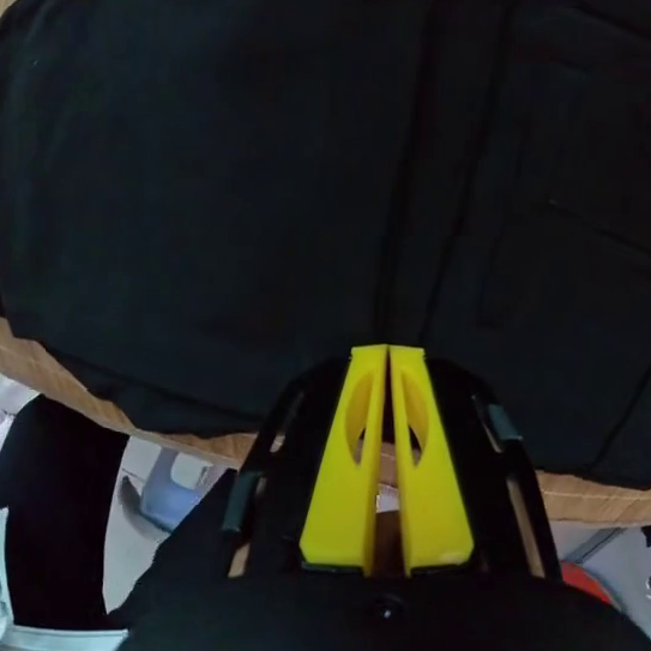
> Report the depth value at the surface at column 534, row 419.
17.9 cm.
> What's the distance from my viewpoint to the surface at column 403, row 606?
4.0 cm.
> Is the surface at column 499, row 498 in excess of 3 cm from the lens? Answer yes or no.
Yes.
